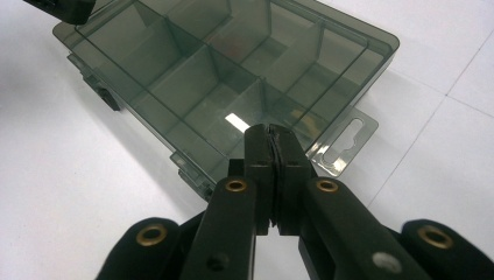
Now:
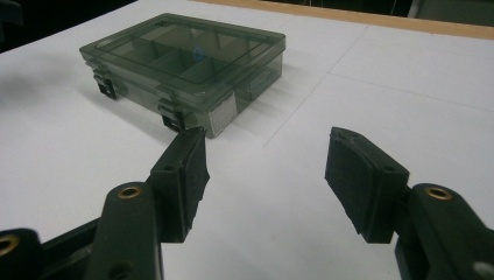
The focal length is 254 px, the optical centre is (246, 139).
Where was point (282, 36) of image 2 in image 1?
[395, 46]
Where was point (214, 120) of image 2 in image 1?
hidden
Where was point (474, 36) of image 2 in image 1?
out of view
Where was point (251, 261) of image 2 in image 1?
out of view
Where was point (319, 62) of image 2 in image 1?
[432, 66]
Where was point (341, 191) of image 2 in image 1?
on the gripper
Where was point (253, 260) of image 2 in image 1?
out of view
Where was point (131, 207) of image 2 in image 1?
on the gripper
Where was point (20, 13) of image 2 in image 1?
out of view
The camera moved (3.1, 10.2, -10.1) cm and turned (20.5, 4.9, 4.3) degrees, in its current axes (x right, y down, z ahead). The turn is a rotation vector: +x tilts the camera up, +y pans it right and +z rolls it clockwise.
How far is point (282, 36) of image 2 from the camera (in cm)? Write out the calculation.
Same point in image 1: (395, 46)
Lens distortion: small
With the camera's turn undone = (395, 46) rotated by (-20.5, -4.9, -4.3) degrees = (355, 134)
Parallax in y = 134 - 36 = 98 px
Pixels from centre = 134 - 139 = -5 px
Depth = (focal length * move down - pixels from centre * move ahead) / parallax = (254 * 10.2 - (-5) * (-10.1)) / 98 = (2590.8 - 50.5) / 98 = 2540.3 / 98 = 25.9 cm
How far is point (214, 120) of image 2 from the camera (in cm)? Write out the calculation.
Same point in image 1: hidden, so can't triangulate
Depth by eye: about 21.9 cm
